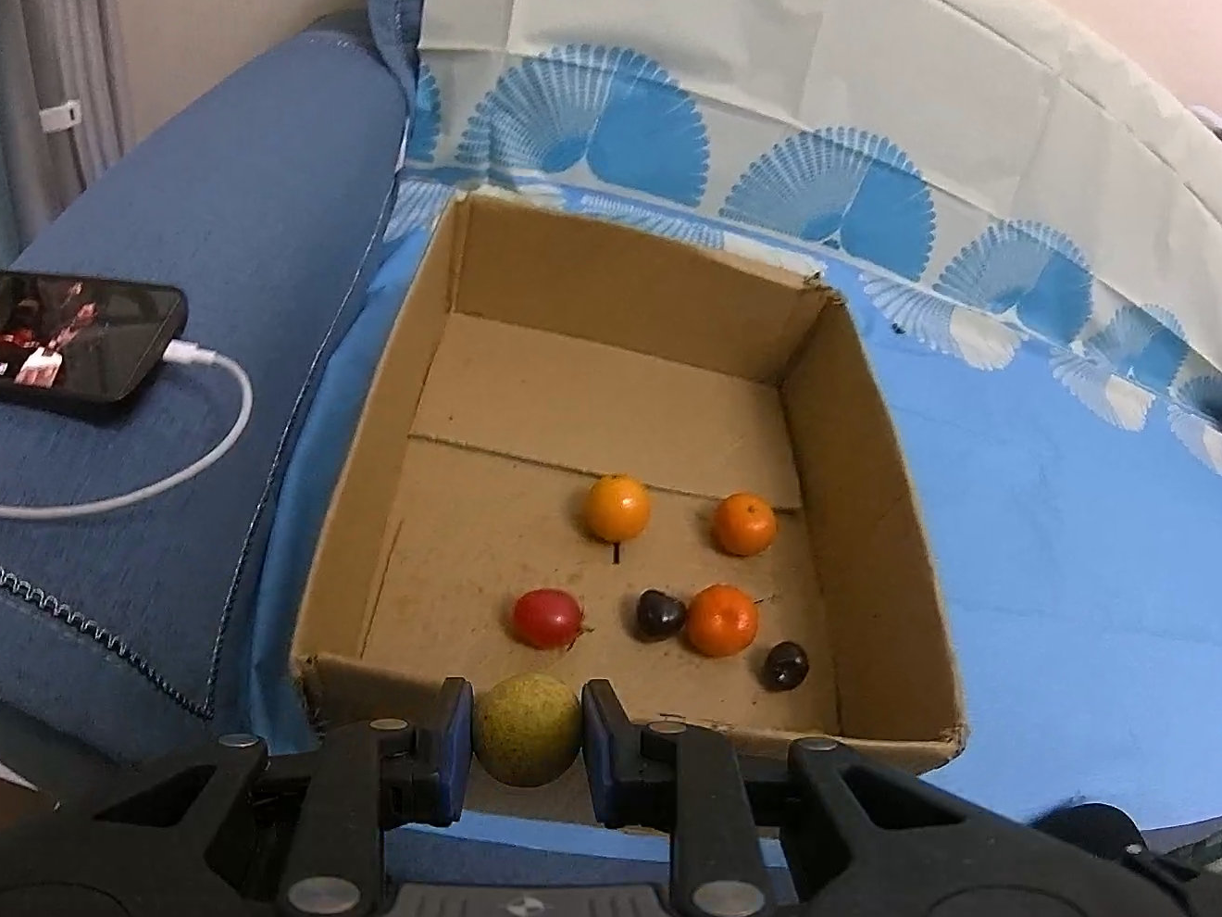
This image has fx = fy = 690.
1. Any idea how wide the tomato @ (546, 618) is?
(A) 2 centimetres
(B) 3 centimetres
(B) 3 centimetres
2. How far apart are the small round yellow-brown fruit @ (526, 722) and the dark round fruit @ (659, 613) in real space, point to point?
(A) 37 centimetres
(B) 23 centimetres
(B) 23 centimetres
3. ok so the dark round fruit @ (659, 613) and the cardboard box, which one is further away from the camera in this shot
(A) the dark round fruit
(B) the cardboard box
(B) the cardboard box
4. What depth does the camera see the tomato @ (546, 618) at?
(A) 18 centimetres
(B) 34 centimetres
(B) 34 centimetres
